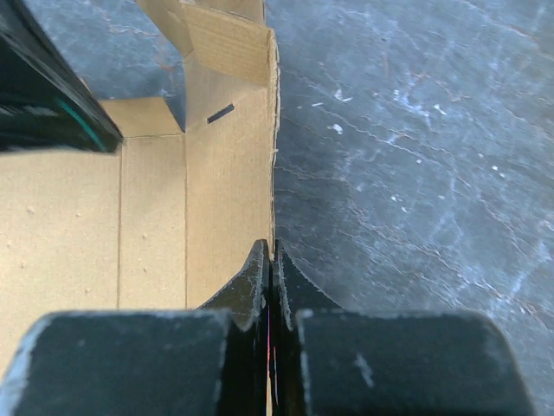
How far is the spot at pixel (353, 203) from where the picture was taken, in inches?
9.5
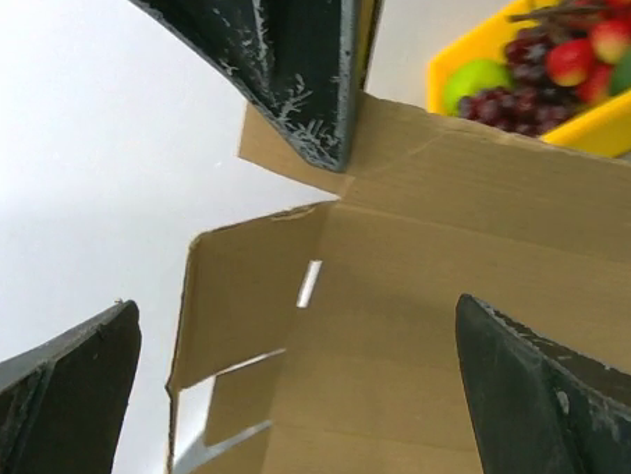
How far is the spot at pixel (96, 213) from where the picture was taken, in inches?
24.2
